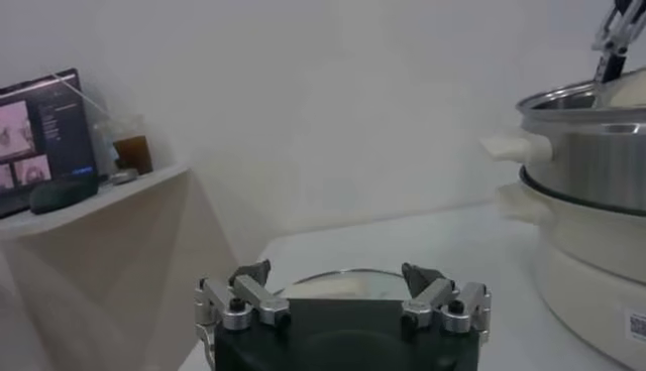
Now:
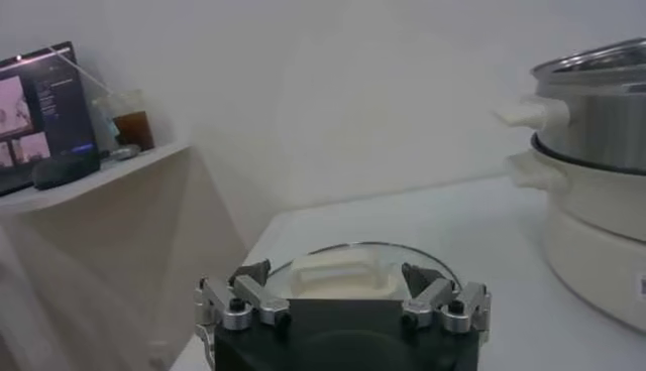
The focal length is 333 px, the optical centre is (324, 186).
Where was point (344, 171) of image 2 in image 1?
[340, 196]
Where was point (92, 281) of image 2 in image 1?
[87, 304]
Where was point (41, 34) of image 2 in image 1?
[49, 61]
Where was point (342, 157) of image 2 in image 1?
[338, 182]
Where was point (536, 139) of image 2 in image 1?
[524, 172]
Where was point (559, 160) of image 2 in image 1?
[545, 194]
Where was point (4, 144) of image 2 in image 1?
[6, 166]
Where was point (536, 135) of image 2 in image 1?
[524, 168]
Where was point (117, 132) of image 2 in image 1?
[117, 156]
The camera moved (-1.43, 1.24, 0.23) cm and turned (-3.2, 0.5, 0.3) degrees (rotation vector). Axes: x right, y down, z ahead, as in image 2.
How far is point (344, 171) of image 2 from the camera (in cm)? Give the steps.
Same point in image 1: (340, 196)
Lens distortion: small
Corrected for the turn = (340, 196) rotated by (3.2, -0.5, -0.3) degrees = (337, 177)
Parallax in x = 337 − 344 = -7 px, too small to triangulate
Depth ≈ 70.9 cm
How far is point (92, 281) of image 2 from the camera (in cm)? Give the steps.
Same point in image 1: (87, 304)
Lens distortion: small
Corrected for the turn = (87, 304) rotated by (3.2, -0.5, -0.3) degrees = (88, 285)
Parallax in x = 88 − 92 = -4 px, too small to triangulate
Depth ≈ 95.8 cm
